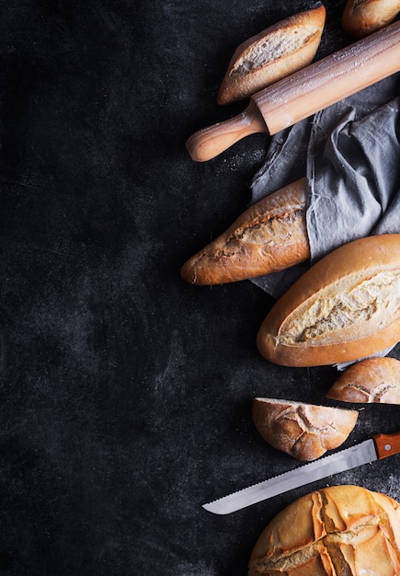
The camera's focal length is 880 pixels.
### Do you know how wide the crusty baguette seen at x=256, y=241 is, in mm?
Just about 71 mm.

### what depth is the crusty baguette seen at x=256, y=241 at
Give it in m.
Around 0.961 m.

